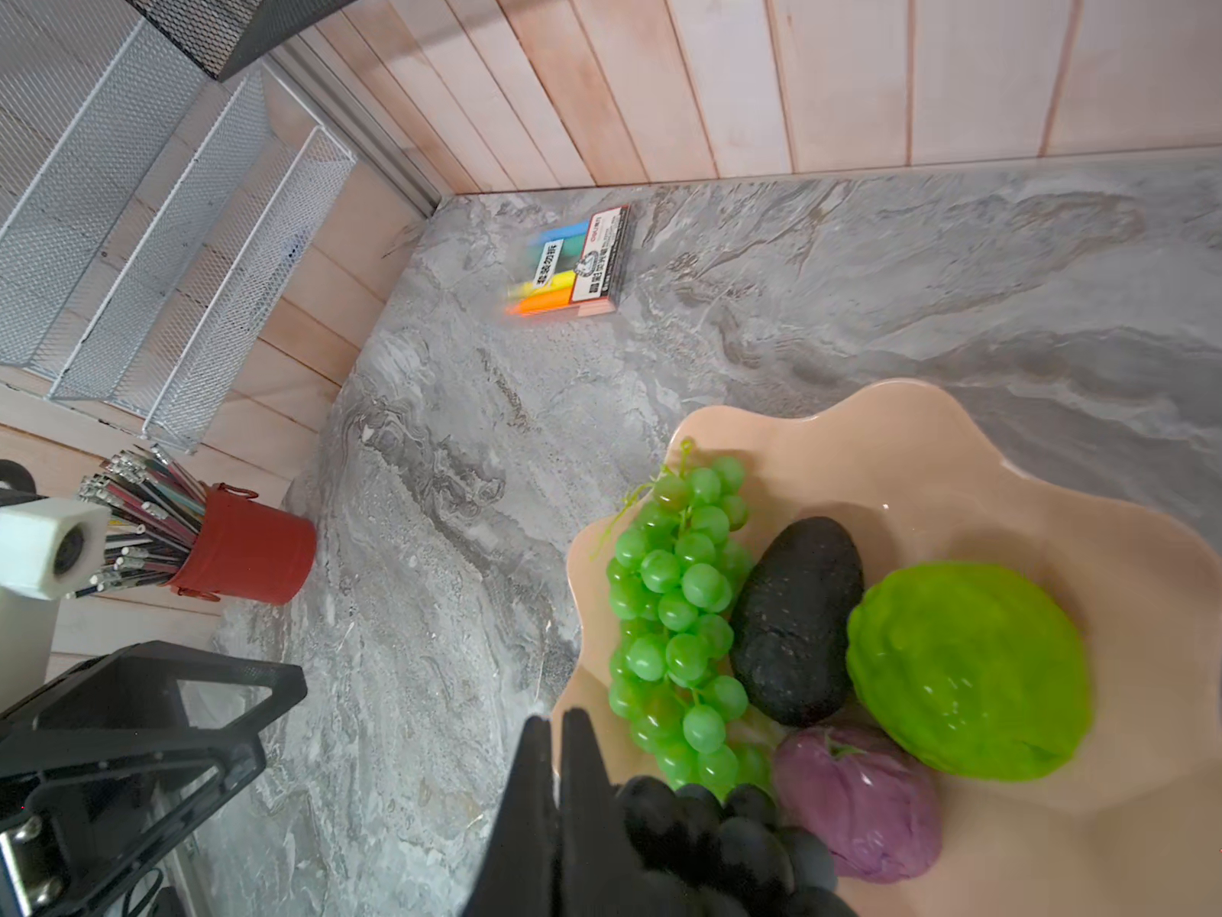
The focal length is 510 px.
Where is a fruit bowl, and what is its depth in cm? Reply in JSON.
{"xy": [1146, 829], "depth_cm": 16.8}
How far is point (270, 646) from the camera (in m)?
0.546
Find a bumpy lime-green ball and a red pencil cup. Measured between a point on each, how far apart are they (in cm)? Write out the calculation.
Bumpy lime-green ball: pixel (968, 666), depth ≈ 17.4 cm
Red pencil cup: pixel (255, 545), depth ≈ 51.0 cm
Difference across the image ≈ 43.8 cm
Depth difference = 51.0 − 17.4 = 33.6 cm
Straight-line distance = √(difference across the image² + depth difference²) = √(43.8² + 33.6²) = 55.2 cm
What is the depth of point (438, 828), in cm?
35.9
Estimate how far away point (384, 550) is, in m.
0.496
